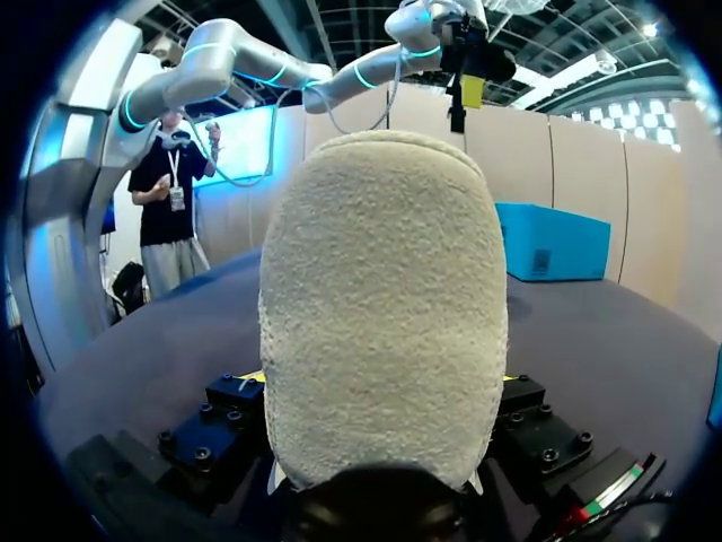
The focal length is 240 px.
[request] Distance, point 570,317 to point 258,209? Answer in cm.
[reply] 211.8 cm
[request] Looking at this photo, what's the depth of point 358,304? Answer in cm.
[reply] 5.2 cm
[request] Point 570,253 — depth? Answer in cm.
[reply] 36.2 cm
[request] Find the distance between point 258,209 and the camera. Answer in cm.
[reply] 180.4 cm
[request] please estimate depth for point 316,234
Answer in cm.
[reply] 5.5 cm
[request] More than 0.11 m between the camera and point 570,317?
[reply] yes
